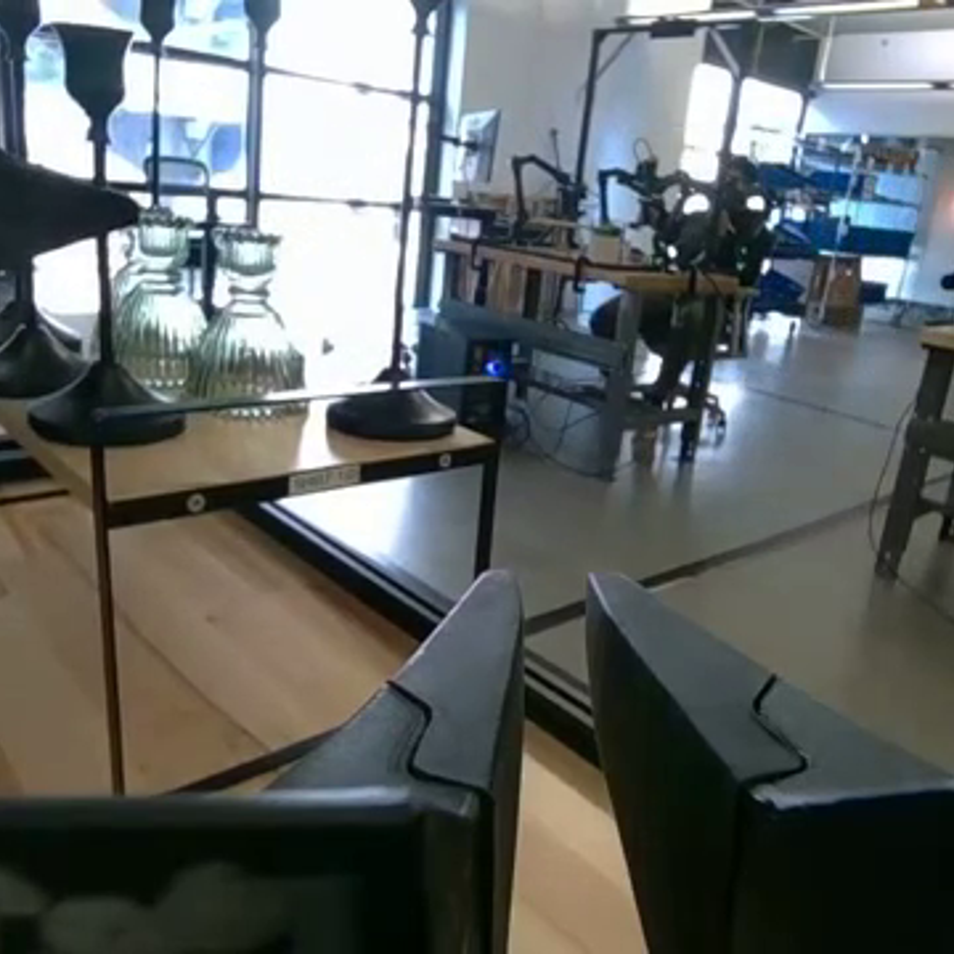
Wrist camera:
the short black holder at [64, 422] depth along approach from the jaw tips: 27 cm
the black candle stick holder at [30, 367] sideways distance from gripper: Left by 25 cm
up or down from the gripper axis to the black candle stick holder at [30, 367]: Down
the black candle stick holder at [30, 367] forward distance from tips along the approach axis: 34 cm
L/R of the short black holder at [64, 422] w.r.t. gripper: Left
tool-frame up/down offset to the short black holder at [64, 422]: Down by 6 cm
